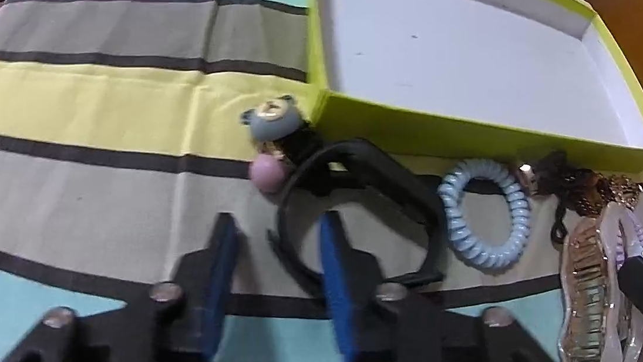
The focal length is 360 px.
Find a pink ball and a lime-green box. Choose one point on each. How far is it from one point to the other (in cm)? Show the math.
Pink ball: at (266, 172), depth ~ 13.1 cm
Lime-green box: at (439, 50), depth ~ 19.4 cm
Gap across the image ~ 11.7 cm
Depth gap = 19.4 - 13.1 = 6.3 cm
Distance = sqrt(gap across the image**2 + depth gap**2) = sqrt(11.7**2 + 6.3**2) = 13.3 cm
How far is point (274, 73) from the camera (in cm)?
16.9
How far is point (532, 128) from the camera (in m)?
0.173
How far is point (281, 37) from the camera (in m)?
0.184
